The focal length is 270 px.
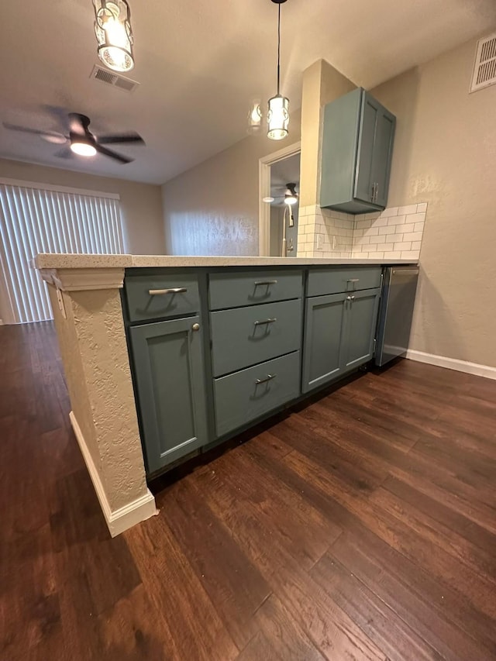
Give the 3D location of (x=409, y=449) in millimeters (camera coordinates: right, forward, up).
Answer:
(797, 1309, -588)

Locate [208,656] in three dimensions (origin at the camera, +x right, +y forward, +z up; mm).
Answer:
(-92, 622, -764)

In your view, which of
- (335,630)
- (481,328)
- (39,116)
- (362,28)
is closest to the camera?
(335,630)

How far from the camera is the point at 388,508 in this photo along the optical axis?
100 centimetres

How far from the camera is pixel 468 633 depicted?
0.66m

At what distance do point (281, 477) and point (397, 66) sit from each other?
3.07 m

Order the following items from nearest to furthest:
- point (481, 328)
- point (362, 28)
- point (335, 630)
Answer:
point (335, 630), point (362, 28), point (481, 328)

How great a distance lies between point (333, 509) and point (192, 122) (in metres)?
3.68

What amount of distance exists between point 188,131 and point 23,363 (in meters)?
3.10

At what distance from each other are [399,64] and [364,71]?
253 mm

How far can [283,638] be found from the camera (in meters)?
0.65

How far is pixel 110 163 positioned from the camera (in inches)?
159

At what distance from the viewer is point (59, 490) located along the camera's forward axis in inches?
43.8

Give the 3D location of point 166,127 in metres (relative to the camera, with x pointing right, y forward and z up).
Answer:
(-0.94, 3.06, 2.34)

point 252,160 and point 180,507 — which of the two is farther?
point 252,160

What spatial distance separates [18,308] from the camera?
168 inches

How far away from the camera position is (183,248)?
16.4 feet

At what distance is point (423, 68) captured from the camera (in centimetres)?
208

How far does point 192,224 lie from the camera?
4.52 m

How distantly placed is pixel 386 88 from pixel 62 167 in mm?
4620

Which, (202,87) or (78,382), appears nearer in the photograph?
(78,382)

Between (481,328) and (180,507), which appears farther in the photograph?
(481,328)

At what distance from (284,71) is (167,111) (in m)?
1.30
